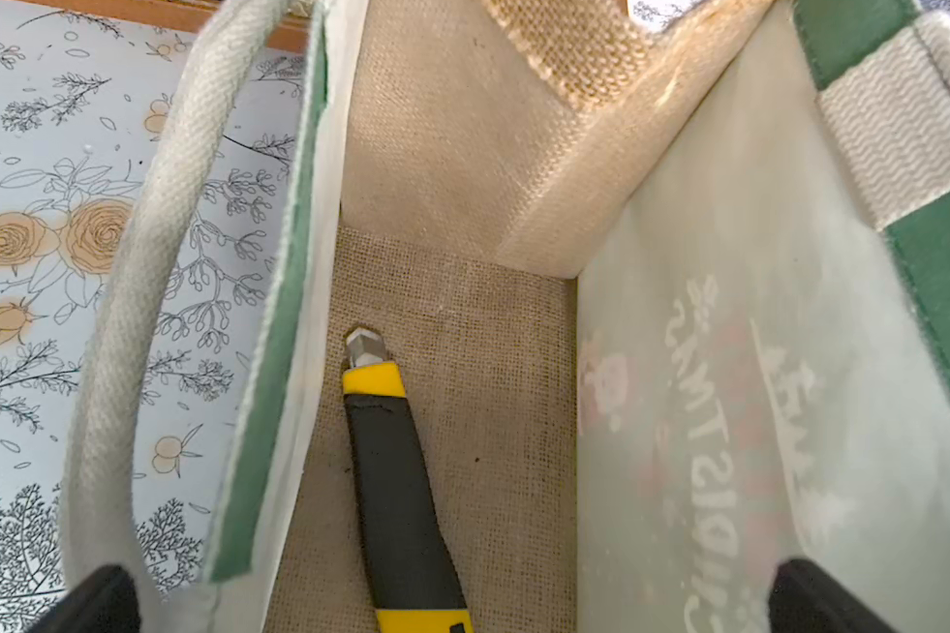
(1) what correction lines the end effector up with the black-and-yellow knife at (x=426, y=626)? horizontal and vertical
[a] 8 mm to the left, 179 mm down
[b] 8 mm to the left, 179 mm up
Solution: a
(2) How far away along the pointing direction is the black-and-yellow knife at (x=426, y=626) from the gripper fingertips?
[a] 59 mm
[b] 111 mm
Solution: b
